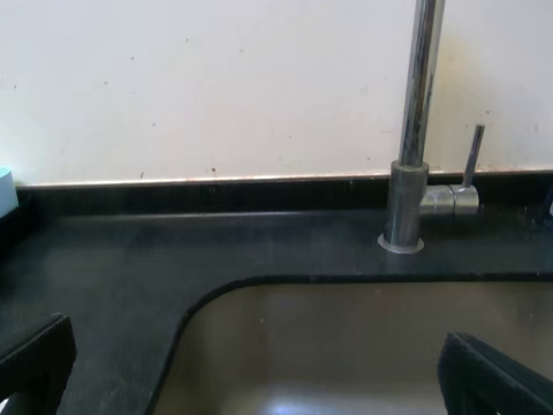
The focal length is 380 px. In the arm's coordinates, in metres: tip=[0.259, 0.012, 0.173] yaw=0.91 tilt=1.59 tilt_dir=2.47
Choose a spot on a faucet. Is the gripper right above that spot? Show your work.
Faucet: pixel (417, 200)
Going straight down, the gripper lands: below the image
Error right in the image ≈ 0.149 m
Error up in the image ≈ 0.277 m
Image right, in the arm's axes = (cos(yaw), sin(yaw)) = (cos(0.91), sin(0.91)) = (0.614, 0.790)
Image up, in the arm's axes = (-sin(yaw), cos(yaw)) = (-0.790, 0.614)
Move = error right · image right + error up · image up = 0.149 · (0.614, 0.790) + 0.277 · (-0.790, 0.614) = (-0.127, 0.288) m
Target = tip + move = (0.259, 0.012) + (-0.127, 0.288) = (0.132, 0.300) m
Length of the move = √((-0.127)² + 0.288²) = 0.315 m
Lined up (within 0.02 m)? 0.315 ≥ 0.02, so no
